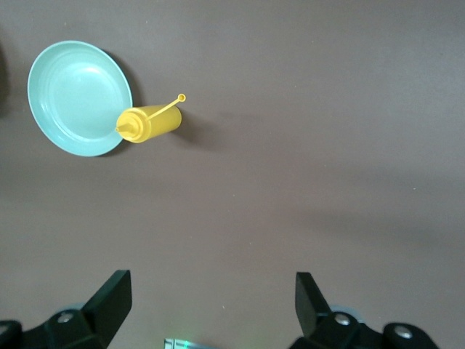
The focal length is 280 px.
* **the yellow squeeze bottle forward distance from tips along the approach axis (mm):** 218
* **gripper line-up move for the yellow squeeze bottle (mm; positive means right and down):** [-111, -103]
